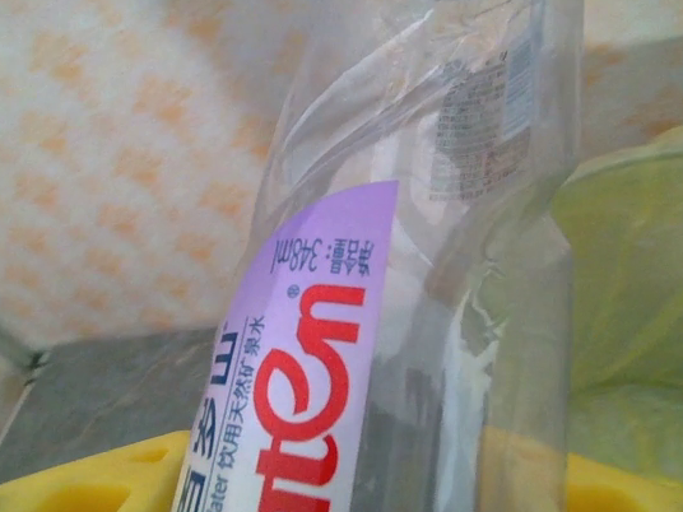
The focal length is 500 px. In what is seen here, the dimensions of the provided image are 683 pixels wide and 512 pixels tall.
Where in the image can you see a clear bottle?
[409, 282]

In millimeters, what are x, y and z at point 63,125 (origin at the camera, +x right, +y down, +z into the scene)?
(-279, -131, 495)

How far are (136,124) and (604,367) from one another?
507mm

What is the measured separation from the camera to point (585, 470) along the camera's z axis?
0.241 ft

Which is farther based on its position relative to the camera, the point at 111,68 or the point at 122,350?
the point at 122,350

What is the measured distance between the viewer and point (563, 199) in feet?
1.12

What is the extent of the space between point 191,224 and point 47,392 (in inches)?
15.83

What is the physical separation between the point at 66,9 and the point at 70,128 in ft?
0.41

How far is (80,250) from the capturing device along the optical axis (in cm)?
63.8

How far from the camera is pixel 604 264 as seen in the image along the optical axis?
380 millimetres

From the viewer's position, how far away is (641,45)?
0.39 m

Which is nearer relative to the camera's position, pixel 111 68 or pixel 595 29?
pixel 595 29

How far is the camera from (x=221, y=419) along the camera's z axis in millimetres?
63

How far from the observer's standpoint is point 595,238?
36.4 cm

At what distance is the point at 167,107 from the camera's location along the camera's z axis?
0.47 metres

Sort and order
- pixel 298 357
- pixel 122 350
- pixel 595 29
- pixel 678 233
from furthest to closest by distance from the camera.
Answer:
pixel 122 350, pixel 595 29, pixel 678 233, pixel 298 357

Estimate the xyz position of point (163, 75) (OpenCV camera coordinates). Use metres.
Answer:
(-0.159, -0.161, 0.444)

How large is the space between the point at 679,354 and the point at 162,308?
0.62 meters
